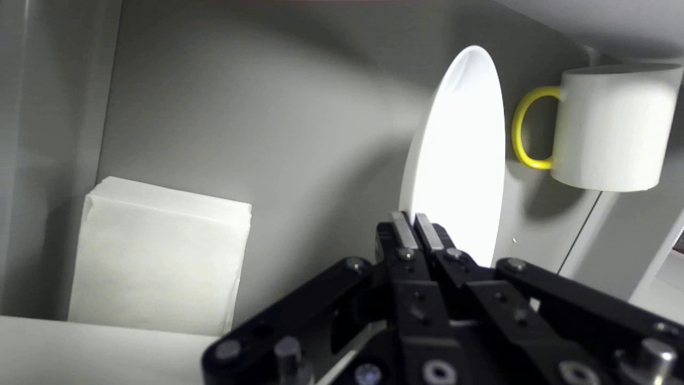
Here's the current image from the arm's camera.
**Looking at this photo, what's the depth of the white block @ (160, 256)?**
roughly 265 millimetres

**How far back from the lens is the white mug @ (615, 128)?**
roughly 289 millimetres

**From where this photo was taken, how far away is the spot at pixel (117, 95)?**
roughly 265 millimetres

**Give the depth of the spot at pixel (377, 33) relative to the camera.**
roughly 291 millimetres

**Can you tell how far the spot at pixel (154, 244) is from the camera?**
roughly 262 millimetres

